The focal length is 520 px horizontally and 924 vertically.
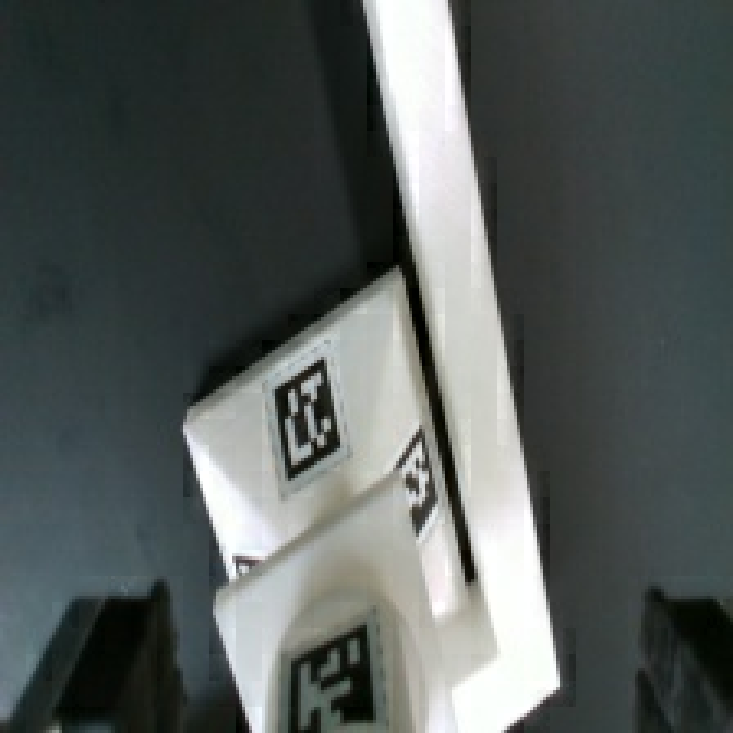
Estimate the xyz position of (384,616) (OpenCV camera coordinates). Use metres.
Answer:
(0.003, 0.036, 0.127)

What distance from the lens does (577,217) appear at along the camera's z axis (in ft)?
0.65

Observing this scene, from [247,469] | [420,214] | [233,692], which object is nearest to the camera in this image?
[420,214]

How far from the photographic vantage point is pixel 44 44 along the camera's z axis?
0.551 ft

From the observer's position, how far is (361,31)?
0.584ft

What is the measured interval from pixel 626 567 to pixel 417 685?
0.482ft

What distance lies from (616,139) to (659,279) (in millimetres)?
39

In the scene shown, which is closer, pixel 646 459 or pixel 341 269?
pixel 341 269

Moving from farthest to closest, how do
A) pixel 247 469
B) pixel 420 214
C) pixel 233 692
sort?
pixel 233 692 > pixel 247 469 > pixel 420 214

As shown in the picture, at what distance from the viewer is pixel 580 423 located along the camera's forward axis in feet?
0.71

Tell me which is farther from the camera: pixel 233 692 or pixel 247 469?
pixel 233 692

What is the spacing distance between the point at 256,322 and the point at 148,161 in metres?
0.05

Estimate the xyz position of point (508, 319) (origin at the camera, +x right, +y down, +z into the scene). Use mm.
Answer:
(54, -9, 204)

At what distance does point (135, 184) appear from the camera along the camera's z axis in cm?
17.9

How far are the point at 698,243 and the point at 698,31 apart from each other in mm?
46

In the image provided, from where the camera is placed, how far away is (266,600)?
0.454ft

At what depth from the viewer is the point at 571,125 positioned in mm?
192

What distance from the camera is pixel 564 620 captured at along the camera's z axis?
0.765 feet

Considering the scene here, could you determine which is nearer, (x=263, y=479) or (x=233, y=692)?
(x=263, y=479)

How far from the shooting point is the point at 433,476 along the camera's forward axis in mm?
192

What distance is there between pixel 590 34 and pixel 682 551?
0.14 metres

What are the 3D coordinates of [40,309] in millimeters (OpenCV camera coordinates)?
(-117, -10, 183)

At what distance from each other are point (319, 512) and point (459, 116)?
0.277ft
